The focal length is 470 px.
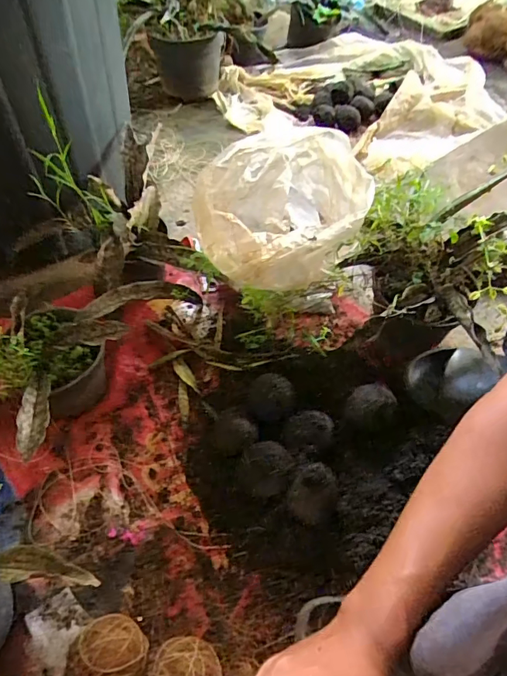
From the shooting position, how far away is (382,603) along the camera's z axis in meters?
0.341

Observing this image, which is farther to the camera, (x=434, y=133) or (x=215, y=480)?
(x=434, y=133)

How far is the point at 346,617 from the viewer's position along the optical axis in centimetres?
34.8

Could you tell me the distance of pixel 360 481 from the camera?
1.875 ft

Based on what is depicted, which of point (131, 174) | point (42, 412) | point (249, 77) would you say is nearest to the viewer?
point (42, 412)

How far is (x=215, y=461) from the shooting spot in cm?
59.4

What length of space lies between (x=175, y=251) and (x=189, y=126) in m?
0.567

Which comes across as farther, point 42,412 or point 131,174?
point 131,174

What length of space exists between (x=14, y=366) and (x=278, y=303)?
1.142 feet

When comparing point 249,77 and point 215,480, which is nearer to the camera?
point 215,480

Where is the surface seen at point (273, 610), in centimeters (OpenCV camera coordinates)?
(2.1, 29.7, 51.2)

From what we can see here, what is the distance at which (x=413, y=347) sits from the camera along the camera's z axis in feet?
2.292

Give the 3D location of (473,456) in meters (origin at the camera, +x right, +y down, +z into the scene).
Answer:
(0.170, 0.091, 0.362)

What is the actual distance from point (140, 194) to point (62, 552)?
528 millimetres

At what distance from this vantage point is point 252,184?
55.4 centimetres

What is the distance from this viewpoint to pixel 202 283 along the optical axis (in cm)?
79.5

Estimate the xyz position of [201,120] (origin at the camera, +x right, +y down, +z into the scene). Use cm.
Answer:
(-12.7, -53.4, 115.3)

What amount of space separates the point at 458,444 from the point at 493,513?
0.180 ft

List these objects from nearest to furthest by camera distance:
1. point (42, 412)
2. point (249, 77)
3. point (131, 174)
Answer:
point (42, 412) < point (131, 174) < point (249, 77)

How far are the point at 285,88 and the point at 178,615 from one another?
4.038 ft

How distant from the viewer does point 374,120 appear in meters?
1.157

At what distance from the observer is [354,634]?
0.330 m

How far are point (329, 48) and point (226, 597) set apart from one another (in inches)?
55.55
